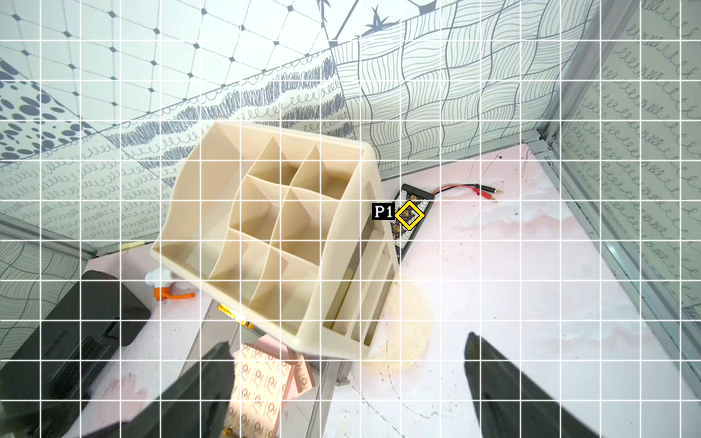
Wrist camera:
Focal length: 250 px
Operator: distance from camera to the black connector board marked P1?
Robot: 46.9 centimetres or so.
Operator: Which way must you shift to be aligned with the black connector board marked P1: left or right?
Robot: Pretty sure it's right.
